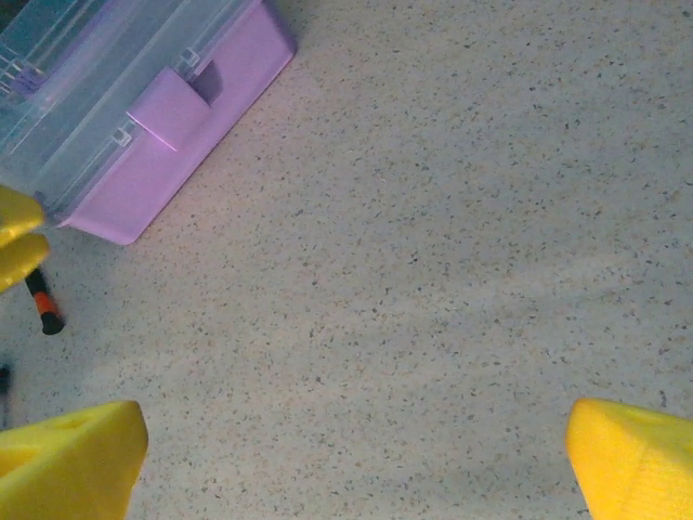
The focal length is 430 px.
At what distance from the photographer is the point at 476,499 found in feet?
0.740

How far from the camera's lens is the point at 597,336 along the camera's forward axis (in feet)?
0.752

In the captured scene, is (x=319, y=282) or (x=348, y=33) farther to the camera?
(x=348, y=33)

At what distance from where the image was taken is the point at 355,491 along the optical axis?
0.250 meters

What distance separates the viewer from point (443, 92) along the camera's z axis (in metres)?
0.318

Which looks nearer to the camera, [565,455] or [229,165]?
[565,455]

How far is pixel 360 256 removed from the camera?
0.300 m

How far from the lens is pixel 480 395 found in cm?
24.2

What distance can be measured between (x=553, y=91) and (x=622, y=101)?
0.136 ft

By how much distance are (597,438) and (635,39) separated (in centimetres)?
29.9

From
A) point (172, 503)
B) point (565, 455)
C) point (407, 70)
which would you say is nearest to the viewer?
point (565, 455)

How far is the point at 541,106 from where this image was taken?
284 mm

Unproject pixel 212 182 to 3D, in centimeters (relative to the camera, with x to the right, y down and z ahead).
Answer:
(-12.2, -7.3, 38.0)

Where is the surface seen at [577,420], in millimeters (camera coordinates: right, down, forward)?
(49, 33, 90)

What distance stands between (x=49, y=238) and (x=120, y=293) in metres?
0.142

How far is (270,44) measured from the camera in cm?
36.6

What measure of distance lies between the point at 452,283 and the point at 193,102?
245 mm
